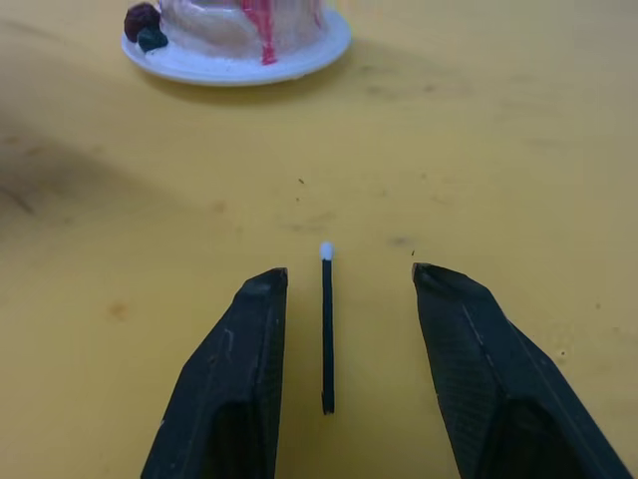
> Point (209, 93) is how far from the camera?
~18.9 cm
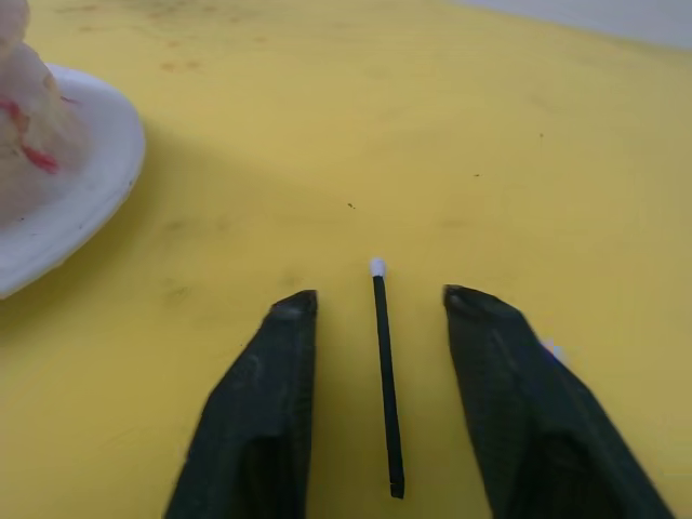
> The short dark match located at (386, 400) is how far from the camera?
~9.0 cm
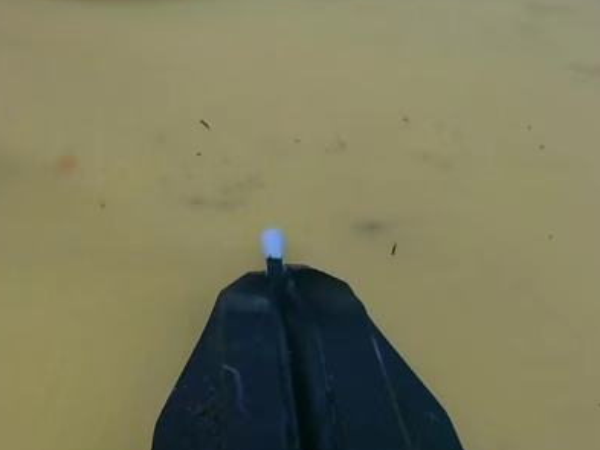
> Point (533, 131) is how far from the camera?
~15.0 cm
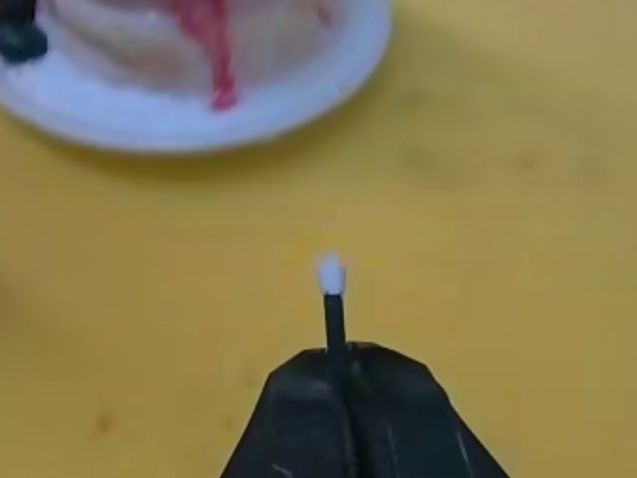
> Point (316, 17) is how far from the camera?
~19.6 cm
